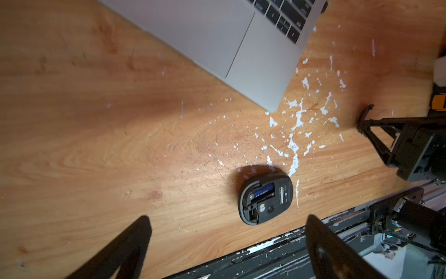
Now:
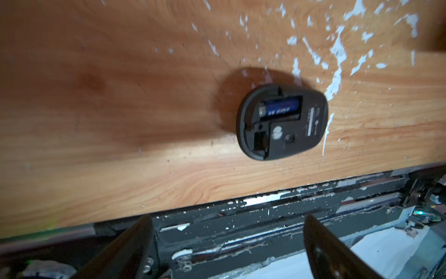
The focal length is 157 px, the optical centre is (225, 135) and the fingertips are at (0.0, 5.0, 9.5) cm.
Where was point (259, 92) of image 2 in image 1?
[248, 187]
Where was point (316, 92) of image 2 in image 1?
[282, 176]
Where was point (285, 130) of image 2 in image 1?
[267, 204]
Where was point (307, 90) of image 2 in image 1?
[276, 177]
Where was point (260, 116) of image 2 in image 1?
[250, 199]
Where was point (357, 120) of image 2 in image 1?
[316, 180]
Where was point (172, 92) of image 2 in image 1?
[198, 190]
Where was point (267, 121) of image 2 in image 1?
[255, 202]
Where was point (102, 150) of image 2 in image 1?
[157, 232]
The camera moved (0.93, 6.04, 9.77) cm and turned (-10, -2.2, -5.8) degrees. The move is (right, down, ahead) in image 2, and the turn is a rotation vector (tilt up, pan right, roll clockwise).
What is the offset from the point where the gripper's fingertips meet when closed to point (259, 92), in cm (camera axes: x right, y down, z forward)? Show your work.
Same point in image 1: (248, 187)
Lens distortion: small, but non-square pixels can throw off triangulation
Depth by eye ~ 11.8 cm
Right of the camera ~ 2.5 cm
Down from the camera ~ -3.0 cm
From the fingertips = (right, down, depth) - fingertips = (2.5, -3.0, 11.8) - (0.0, 5.0, 9.5) = (2.5, -8.0, 2.3) cm
Between the fingers? no
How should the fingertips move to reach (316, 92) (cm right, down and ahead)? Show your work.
Same point in image 1: (282, 176)
Lens distortion: small, but non-square pixels can throw off triangulation
Depth by eye ~ 13.5 cm
Right of the camera ~ 7.8 cm
Down from the camera ~ -3.4 cm
From the fingertips = (right, down, depth) - fingertips = (7.8, -3.4, 13.5) - (0.0, 5.0, 9.5) = (7.8, -8.4, 4.0) cm
Between the fingers? no
